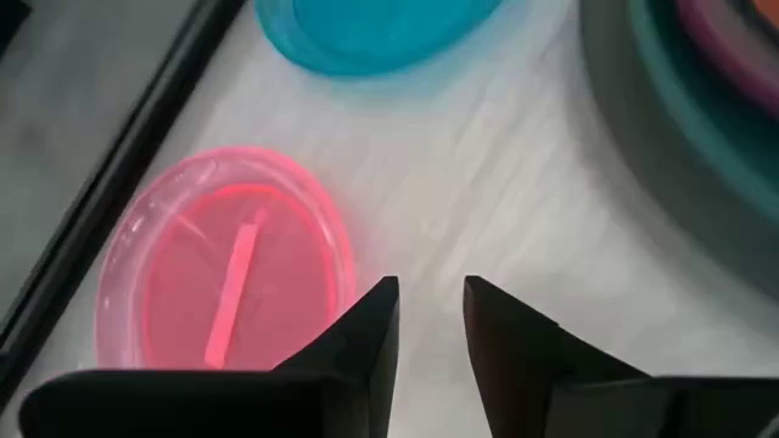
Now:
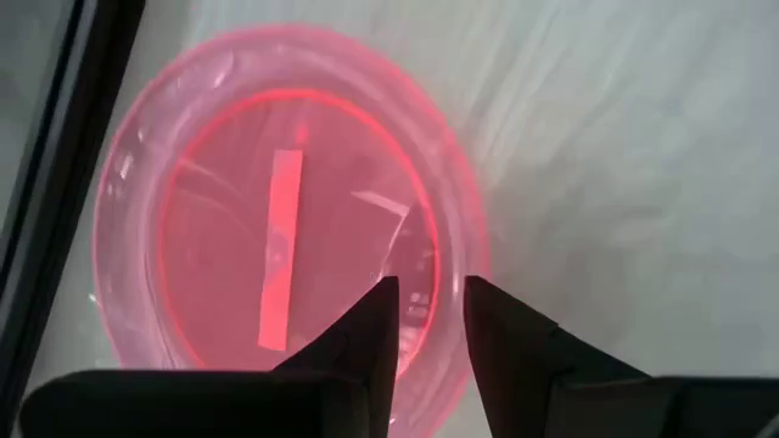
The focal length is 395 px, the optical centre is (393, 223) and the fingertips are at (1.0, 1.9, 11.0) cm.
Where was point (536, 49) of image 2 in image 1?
[403, 185]
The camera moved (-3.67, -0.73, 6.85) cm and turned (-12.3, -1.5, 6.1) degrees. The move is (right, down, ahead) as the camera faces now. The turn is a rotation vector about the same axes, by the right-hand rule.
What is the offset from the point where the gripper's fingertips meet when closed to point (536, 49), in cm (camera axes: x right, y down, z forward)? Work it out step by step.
Same point in image 1: (403, 185)
Lens distortion: small
Without the rotation = (403, 185) rotated by (12.3, 1.5, -6.1) degrees = (405, 95)
Parallax in x = 405 - 536 = -131 px
Pixels from centre = 405 - 393 = 12 px
Depth = (focal length * move right - pixels from centre * move ahead) / parallax = (395 * (-3.67) - 12 * 6.85) / (-131) = (-1449.65 - 82.2) / (-131) = -1531.85 / (-131) = 11.7 cm
Right of the camera = (x - centre x) * depth / focal length = (536 - 393) * 11.7 / 395 = 4.2 cm
Down from the camera = (y - centre y) * depth / focal length = (49 - 223) * 11.7 / 395 = -5.2 cm
From the fingertips = (right, down, depth) - fingertips = (4.2, -5.2, 11.7) - (1.0, 1.9, 11.0) = (3.2, -7.1, 0.7) cm
Would closing now pinch that exact spot? no
